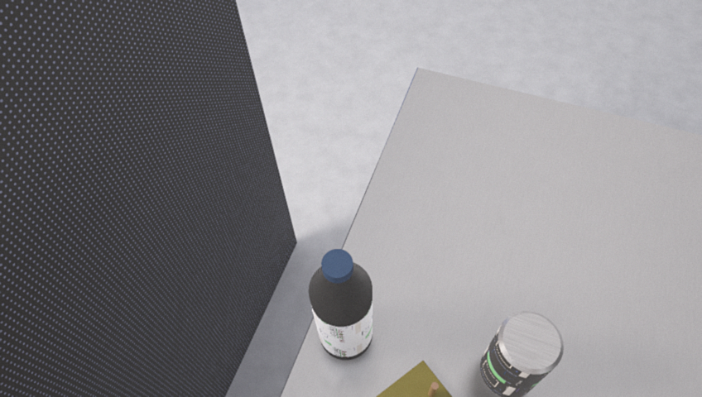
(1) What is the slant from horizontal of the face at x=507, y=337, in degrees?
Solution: 2°.
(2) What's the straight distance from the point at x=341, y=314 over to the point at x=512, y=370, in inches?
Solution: 7.3 inches.
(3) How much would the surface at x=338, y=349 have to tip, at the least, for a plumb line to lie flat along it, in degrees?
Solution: 0°.
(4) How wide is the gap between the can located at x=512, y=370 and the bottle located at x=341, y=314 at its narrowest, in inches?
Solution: 5.3 inches.
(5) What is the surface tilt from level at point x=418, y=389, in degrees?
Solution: 0°.
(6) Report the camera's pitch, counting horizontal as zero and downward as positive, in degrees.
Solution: 58°.
